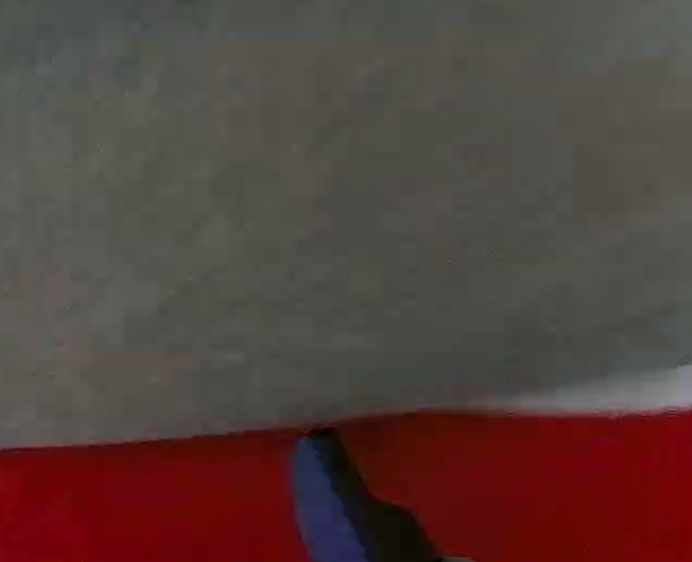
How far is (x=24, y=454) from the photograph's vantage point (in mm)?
171

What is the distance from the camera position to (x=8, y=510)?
0.582ft

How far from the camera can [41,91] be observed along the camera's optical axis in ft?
0.482

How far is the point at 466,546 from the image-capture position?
130 mm

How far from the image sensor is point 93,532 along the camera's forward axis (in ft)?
0.546

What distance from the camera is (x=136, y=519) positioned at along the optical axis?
0.527 feet

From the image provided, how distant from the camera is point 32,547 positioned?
177 mm

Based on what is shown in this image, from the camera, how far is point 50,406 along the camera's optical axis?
0.525 ft

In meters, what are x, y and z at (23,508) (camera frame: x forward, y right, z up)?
(0.175, -0.093, -0.070)

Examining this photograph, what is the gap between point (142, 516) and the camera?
16.0 centimetres
